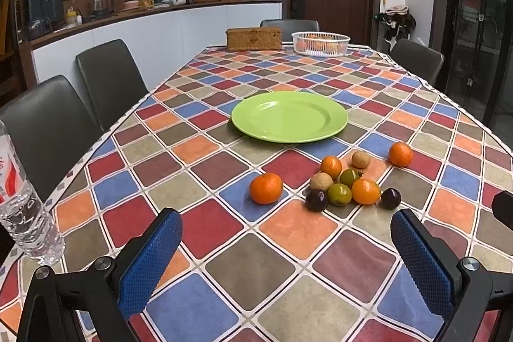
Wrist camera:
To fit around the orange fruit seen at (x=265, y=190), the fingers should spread 3.9 centimetres.
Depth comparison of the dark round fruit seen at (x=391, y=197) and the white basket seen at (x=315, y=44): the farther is the white basket.
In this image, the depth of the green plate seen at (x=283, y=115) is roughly 50.2 centimetres.
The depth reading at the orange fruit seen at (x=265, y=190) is 28.8 centimetres.
